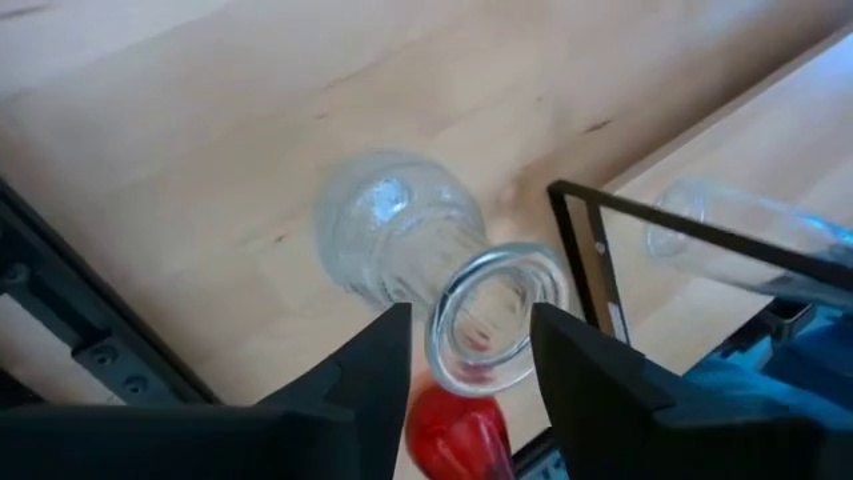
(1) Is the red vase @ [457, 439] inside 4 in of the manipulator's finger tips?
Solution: no
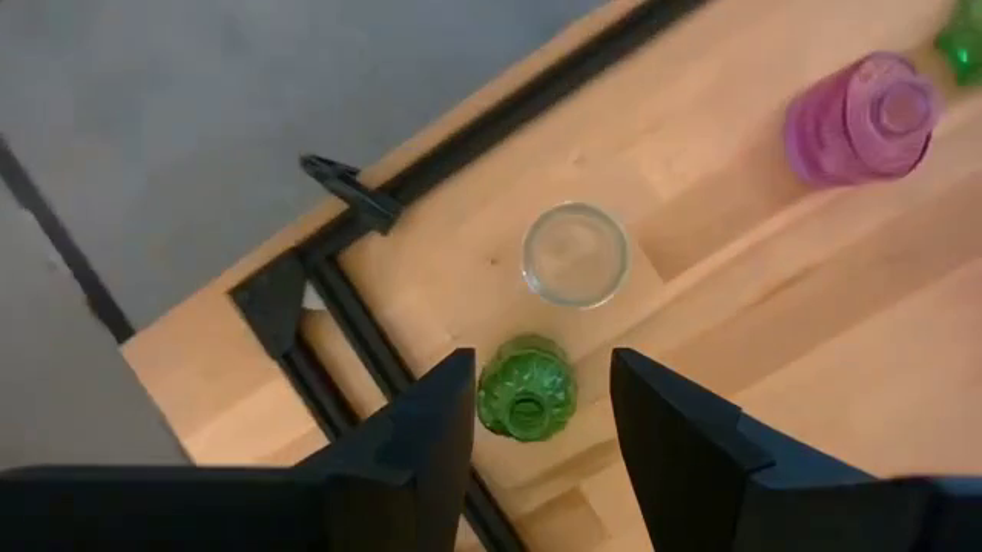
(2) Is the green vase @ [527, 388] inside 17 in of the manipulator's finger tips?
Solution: yes
